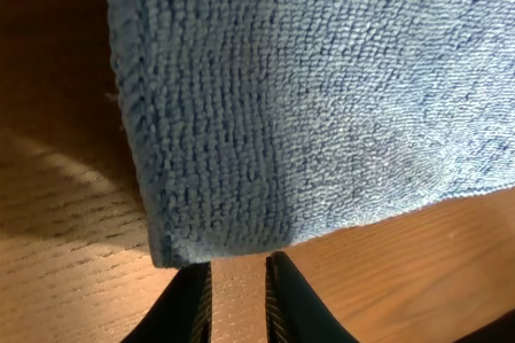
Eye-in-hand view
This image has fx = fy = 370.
**Question:** What two moves in the plane perpendicular to the gripper's axis would put the TCP in line with the cloth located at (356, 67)?
**Answer:** right 2.5 cm / up 5.3 cm

**Question:** How far back from the lens is the cloth?
**Answer:** about 7.1 cm

